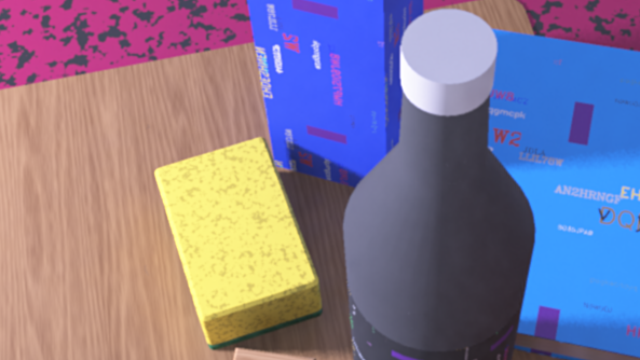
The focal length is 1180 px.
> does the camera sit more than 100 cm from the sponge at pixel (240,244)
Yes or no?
no
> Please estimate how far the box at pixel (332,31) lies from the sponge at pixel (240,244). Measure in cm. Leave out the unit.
13.2
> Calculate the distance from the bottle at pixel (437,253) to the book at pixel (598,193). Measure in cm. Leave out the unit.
25.7
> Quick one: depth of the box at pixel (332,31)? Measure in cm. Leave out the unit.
57.9
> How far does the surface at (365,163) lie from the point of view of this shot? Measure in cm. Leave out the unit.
67.2
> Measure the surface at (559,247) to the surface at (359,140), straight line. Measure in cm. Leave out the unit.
12.4
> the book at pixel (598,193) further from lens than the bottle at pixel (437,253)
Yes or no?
yes
